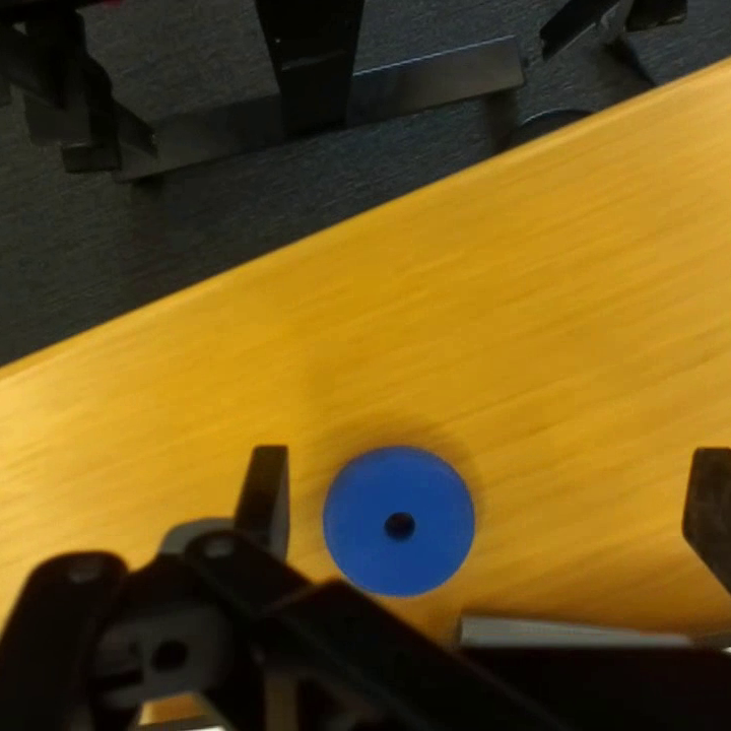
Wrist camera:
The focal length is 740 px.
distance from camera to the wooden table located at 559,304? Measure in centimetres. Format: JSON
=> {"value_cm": 18.5}
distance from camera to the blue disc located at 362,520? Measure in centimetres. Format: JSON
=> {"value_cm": 17.5}
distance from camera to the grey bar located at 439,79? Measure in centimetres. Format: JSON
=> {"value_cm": 108.0}
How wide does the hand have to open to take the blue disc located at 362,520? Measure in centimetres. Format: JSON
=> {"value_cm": 3.6}
